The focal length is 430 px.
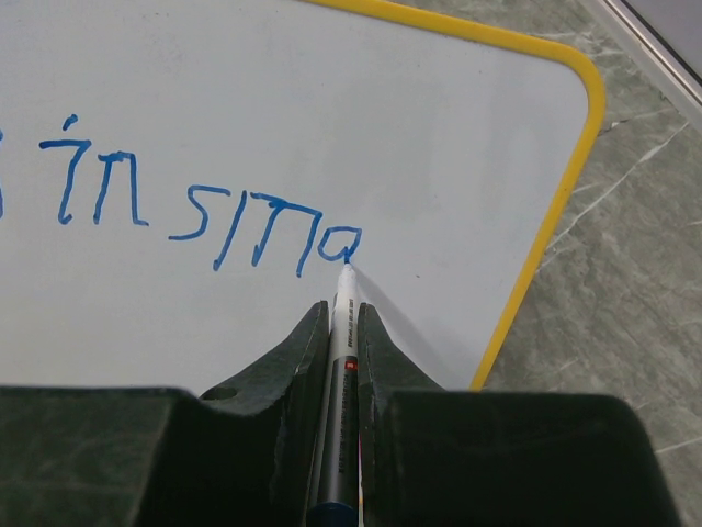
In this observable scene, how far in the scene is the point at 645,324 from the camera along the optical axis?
0.326m

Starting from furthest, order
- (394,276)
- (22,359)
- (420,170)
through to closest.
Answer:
(22,359) > (394,276) > (420,170)

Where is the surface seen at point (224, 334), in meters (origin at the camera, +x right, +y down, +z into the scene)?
(-0.071, 0.038, 0.227)

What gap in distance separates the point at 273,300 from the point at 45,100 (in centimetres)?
12.8

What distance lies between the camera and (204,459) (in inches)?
1.67

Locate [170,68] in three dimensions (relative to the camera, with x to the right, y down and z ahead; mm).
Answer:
(-75, -76, 170)

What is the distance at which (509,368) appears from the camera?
318 mm

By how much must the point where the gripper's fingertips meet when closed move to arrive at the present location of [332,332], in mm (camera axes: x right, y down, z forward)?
(-3, 3, -12)

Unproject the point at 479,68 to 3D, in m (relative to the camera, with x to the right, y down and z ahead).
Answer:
(0.045, -0.073, 0.162)

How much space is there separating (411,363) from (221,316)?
15.1 cm

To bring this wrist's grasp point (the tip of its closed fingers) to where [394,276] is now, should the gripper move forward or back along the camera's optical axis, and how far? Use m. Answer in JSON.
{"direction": "forward", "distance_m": 0.054}

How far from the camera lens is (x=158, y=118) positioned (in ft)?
0.586

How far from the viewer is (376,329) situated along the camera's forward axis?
12.0cm

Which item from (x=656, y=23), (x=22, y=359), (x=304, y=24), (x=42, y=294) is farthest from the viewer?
(x=656, y=23)

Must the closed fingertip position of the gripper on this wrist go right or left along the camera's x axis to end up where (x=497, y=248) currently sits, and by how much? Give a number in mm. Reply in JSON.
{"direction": "right", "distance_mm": 66}

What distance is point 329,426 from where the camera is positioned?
97 mm

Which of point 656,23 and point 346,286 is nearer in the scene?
point 346,286

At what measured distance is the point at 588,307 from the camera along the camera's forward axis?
329 millimetres

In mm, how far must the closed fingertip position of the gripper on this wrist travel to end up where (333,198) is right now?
62

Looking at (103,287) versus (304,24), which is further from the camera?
(103,287)

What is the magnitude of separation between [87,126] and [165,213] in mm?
47

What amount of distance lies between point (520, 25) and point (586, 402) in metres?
0.450

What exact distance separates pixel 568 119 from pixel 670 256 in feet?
0.799

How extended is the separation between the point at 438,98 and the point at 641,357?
0.270 meters

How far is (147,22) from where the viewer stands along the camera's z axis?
16.2 cm

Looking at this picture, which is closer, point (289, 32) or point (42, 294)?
point (289, 32)

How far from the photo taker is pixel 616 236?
0.344 m
